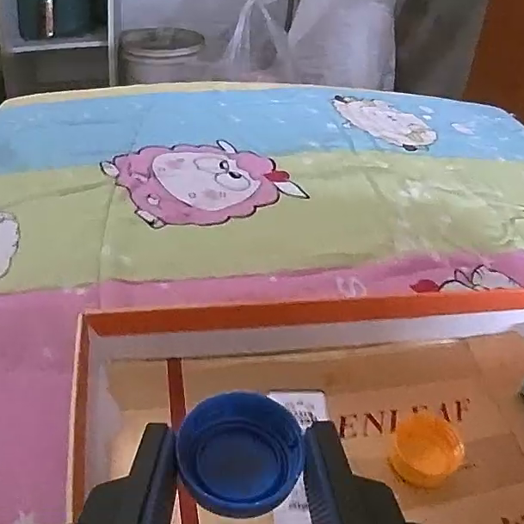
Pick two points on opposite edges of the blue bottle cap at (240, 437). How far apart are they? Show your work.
Actual size: about 3.1 cm
Edge pixels: (240, 391), (240, 519)
Apparent size = 519 - 391 = 128 px
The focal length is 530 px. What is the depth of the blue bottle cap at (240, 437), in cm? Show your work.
Depth = focal length * actual size / apparent size = 530 * 3.1 / 128 = 12.8 cm
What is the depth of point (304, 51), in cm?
131.7
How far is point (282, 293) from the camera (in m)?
0.27
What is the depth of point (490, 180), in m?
0.39
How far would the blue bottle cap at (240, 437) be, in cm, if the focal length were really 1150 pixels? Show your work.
Depth = focal length * actual size / apparent size = 1150 * 3.1 / 128 = 27.9 cm
